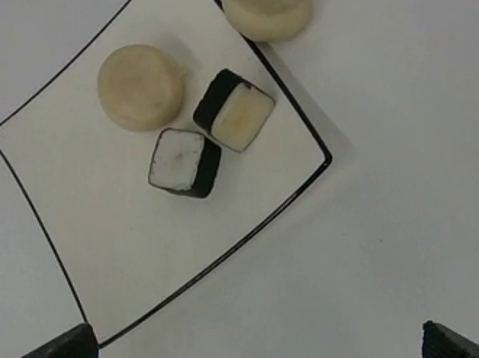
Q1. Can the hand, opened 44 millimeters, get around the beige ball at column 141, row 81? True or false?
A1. False

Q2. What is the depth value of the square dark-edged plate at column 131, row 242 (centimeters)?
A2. 42.2 centimeters.

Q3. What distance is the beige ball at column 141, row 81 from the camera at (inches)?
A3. Its depth is about 15.3 inches.

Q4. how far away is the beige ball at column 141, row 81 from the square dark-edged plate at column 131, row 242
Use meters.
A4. Best guess: 0.116 meters.

